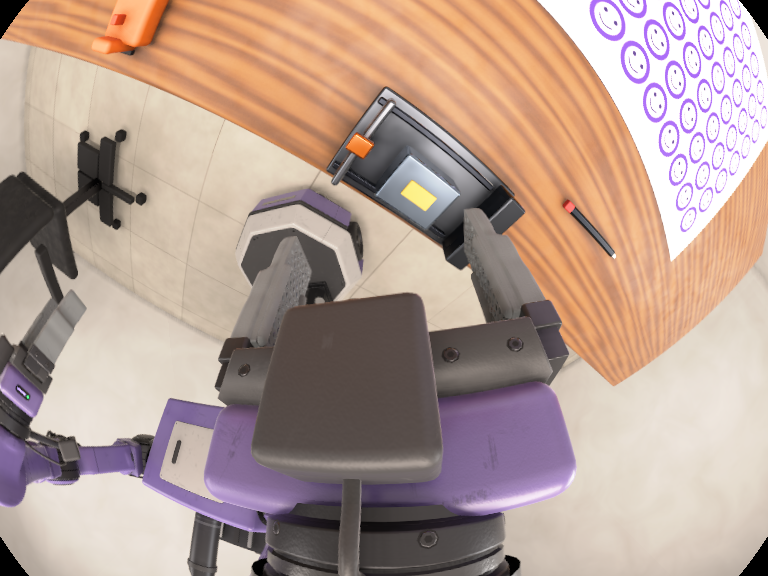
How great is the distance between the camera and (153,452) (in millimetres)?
390

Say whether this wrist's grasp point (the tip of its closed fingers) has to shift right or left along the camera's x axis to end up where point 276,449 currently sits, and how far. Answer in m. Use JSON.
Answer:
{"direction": "left", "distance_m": 0.016}

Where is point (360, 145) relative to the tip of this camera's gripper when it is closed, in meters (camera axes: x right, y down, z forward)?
(-0.017, -0.082, 0.034)

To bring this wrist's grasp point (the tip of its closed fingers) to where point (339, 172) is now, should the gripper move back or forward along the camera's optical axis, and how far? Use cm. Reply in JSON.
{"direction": "forward", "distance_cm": 5.7}

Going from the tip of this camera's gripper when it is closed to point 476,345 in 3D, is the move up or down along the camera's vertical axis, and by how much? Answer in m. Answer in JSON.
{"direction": "down", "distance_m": 0.042}

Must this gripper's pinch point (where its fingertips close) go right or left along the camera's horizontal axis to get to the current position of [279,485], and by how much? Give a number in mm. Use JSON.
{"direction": "left", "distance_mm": 22}

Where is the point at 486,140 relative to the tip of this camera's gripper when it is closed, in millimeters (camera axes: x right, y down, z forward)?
(101, -118, 74)

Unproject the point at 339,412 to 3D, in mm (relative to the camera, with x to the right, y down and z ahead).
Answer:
(-7, 19, 40)

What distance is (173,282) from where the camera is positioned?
4.508 ft

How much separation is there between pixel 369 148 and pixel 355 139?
0.51 inches

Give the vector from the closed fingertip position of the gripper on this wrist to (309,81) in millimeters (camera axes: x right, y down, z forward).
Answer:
(-66, -160, 38)

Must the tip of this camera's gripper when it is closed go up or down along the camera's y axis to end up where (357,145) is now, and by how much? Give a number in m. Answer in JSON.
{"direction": "up", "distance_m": 0.082}

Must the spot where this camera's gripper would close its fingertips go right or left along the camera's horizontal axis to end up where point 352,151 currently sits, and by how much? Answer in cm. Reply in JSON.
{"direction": "left", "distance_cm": 2.3}

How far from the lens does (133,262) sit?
1.26 meters

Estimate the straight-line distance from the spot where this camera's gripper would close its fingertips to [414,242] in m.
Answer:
1.06

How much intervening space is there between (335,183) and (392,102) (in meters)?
0.08

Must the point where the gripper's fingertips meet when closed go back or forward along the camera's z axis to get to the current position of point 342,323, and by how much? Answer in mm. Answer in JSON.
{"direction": "back", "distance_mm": 103}

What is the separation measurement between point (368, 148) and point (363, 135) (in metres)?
0.01

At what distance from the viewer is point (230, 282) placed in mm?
1367

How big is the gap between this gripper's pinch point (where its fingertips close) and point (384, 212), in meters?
0.98
